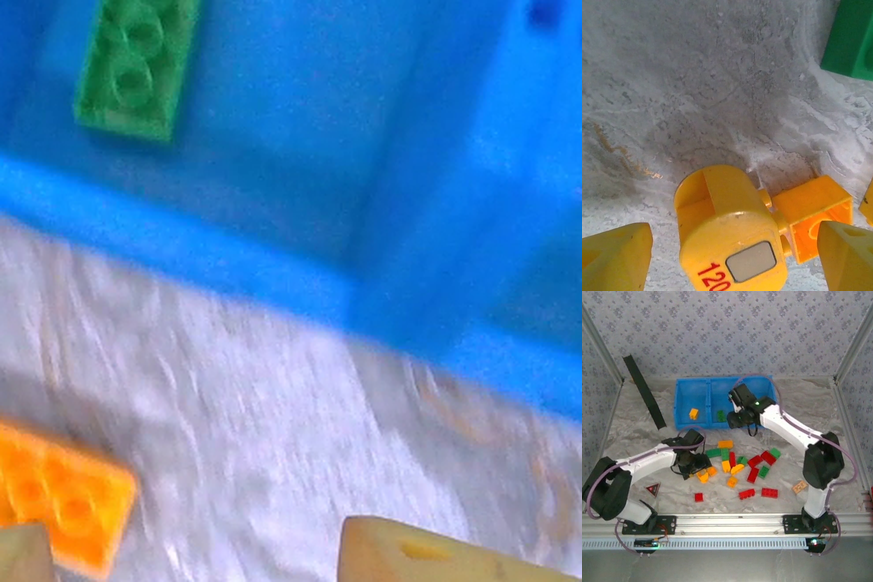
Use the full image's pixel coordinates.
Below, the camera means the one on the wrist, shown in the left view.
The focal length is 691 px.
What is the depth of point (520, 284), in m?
0.227
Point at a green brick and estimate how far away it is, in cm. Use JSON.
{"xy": [140, 36], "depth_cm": 22.4}
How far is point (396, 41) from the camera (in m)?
0.236
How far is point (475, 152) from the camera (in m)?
0.124
